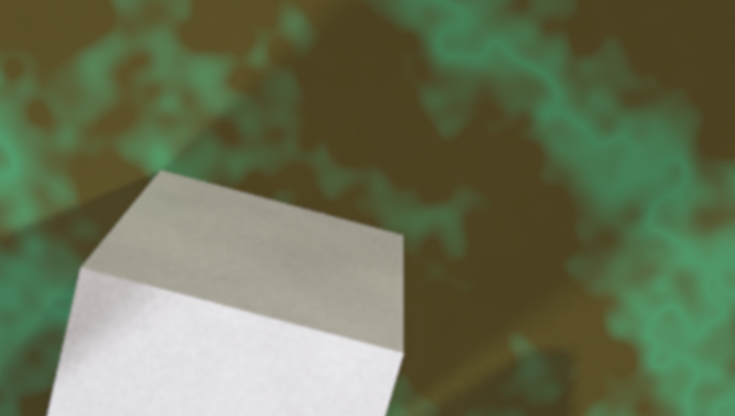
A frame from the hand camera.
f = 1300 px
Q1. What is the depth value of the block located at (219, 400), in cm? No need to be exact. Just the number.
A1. 15

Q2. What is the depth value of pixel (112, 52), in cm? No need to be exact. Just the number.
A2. 20

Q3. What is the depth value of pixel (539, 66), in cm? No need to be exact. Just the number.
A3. 19

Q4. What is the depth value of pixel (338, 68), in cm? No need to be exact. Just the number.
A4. 20

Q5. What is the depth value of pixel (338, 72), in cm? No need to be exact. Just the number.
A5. 20

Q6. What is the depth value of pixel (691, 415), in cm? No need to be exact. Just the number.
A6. 21

